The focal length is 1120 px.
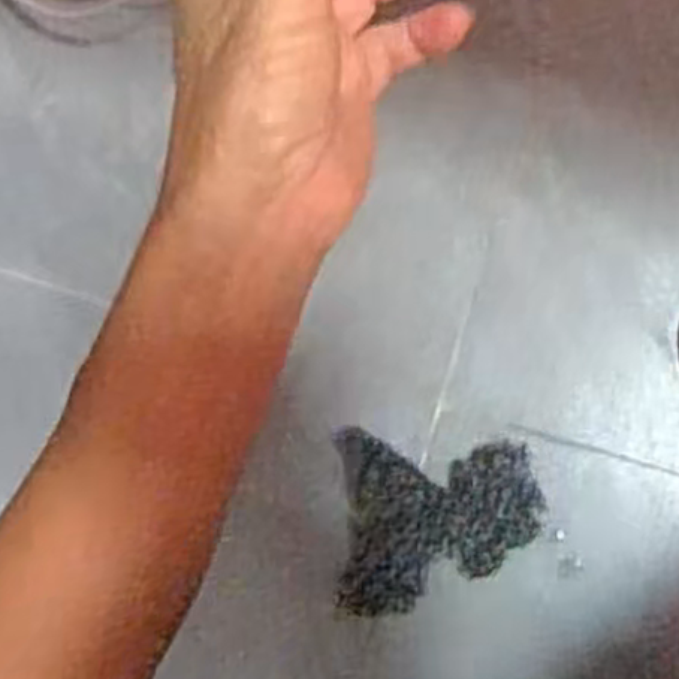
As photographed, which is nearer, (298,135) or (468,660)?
(298,135)

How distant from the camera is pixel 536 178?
0.676m

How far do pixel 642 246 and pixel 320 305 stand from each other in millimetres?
198

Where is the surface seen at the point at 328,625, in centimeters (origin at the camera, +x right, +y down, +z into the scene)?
(-0.6, 17.6, 69.7)

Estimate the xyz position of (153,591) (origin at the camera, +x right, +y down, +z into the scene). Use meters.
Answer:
(-0.051, 0.071, 0.324)

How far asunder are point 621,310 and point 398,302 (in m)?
0.136

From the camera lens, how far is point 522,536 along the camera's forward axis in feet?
2.056

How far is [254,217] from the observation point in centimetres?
29.3

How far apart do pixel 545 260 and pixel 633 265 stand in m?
0.054

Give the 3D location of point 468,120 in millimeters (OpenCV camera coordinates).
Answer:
(79, -133, 676)

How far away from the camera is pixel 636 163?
0.664 m

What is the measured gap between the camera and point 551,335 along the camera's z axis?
2.215ft

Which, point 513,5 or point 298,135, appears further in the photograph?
point 513,5

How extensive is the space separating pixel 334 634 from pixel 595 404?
0.214 m

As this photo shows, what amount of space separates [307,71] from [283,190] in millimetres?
32

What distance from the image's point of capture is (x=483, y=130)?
67.6 cm

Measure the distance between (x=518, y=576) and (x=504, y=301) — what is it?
0.546ft

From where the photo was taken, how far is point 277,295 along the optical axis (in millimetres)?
307

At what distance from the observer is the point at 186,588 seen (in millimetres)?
340

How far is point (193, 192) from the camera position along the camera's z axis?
29.1 cm
